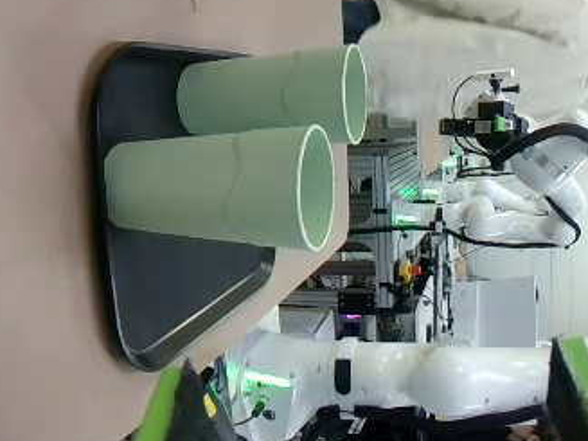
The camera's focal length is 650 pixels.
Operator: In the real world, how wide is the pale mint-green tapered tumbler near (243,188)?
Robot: 0.071 m
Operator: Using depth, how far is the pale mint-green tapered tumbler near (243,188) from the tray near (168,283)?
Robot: 0.184 m
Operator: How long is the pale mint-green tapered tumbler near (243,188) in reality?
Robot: 0.168 m
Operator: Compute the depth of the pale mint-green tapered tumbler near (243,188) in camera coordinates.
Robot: 0.411 m
